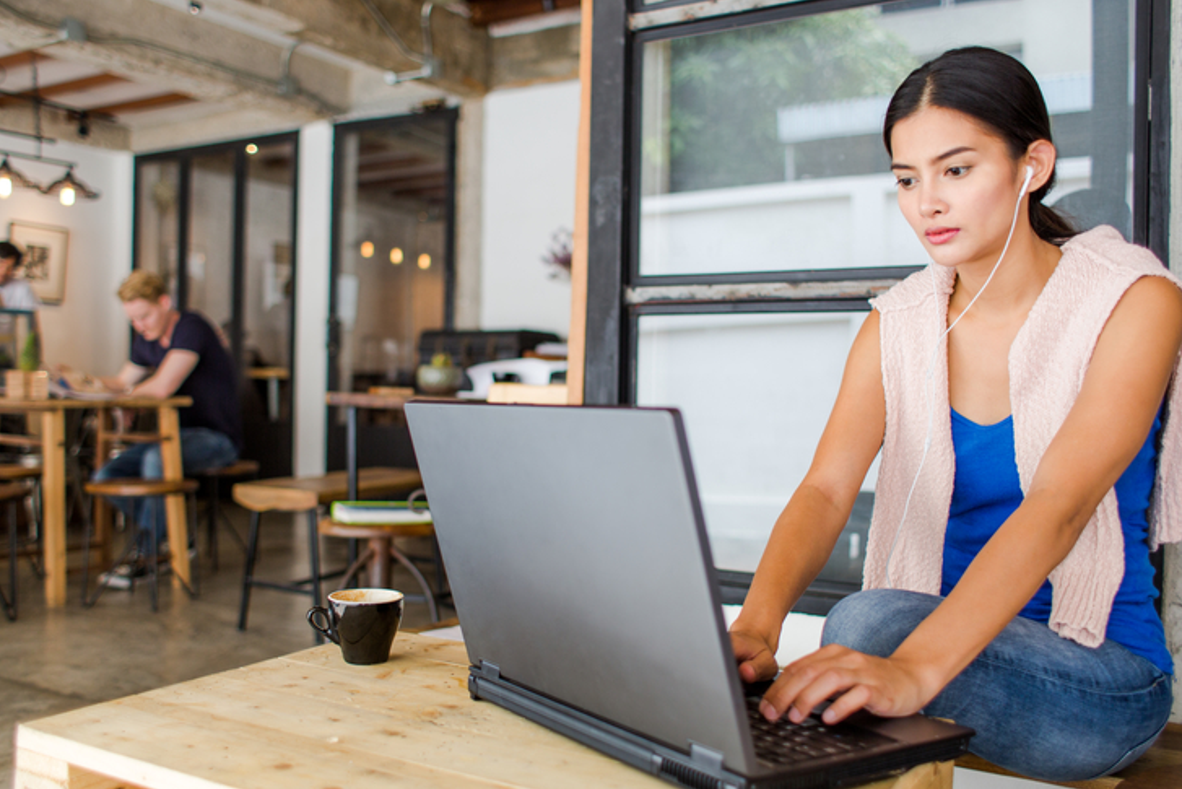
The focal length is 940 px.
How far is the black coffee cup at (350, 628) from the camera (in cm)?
113.1
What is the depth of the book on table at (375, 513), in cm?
322.1
